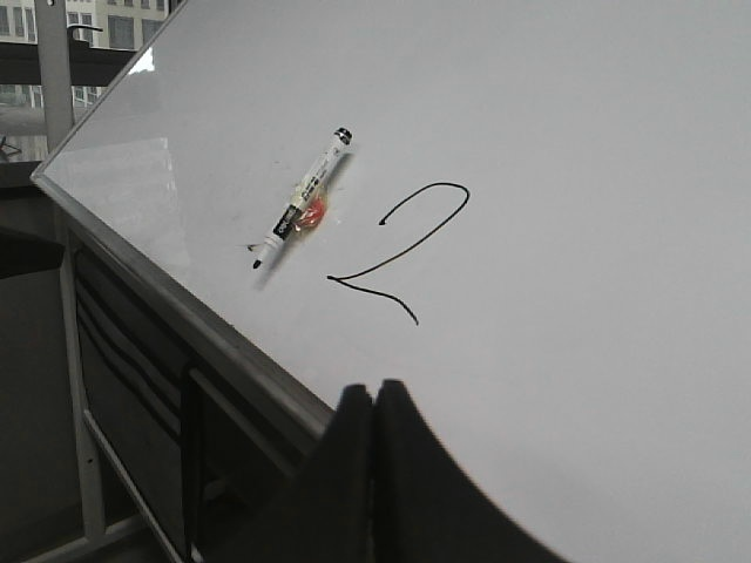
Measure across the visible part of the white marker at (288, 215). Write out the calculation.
Actual span ~ 13.6 cm
Edges: (255, 267), (345, 130)
Span in the image = sqrt((345 - 255)**2 + (267 - 130)**2) = 164 px
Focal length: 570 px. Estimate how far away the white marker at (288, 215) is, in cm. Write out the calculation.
Depth = focal length * actual span / span in the image = 570 * 13.6 / 164 = 47.3 cm
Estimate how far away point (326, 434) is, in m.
0.091
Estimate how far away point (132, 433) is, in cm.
83.0
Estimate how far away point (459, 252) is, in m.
0.384
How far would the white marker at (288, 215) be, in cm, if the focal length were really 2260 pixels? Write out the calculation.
Depth = focal length * actual span / span in the image = 2260 * 13.6 / 164 = 187.4 cm
